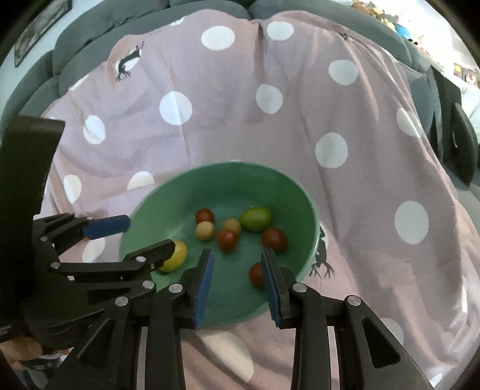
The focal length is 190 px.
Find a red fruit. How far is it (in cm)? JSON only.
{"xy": [204, 214], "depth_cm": 26.0}
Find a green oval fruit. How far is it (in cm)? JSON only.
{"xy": [255, 220], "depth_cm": 23.6}
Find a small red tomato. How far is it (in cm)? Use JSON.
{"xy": [274, 238], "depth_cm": 21.0}
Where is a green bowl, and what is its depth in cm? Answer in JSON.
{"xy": [227, 188], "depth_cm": 26.4}
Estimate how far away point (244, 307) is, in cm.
17.7
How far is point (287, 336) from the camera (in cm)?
14.8
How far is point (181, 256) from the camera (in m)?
0.214
